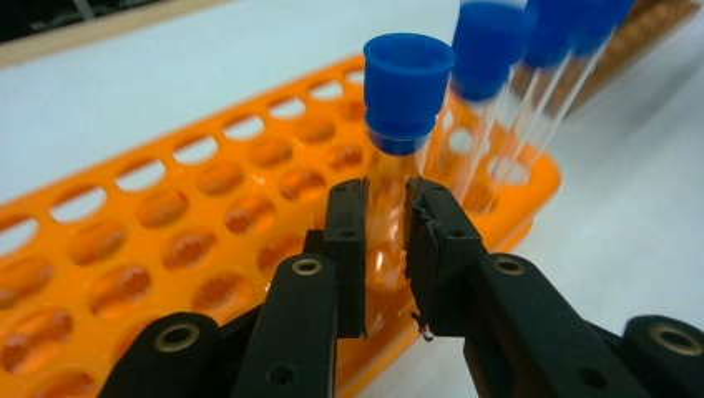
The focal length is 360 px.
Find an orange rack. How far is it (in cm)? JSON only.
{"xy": [156, 236], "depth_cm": 12.0}
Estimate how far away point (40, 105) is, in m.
0.247
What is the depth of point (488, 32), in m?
0.072
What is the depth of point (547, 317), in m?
0.057
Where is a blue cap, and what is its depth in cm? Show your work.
Position in the image: (409, 57)
Endpoints: (409, 33), (409, 153)
Size in pixels = 153 - 33 = 120 px
True size ≈ 2.0 cm
Distance from the camera = focal length * true size / size in pixels = 360 * 2.0 / 120 = 6.0 cm
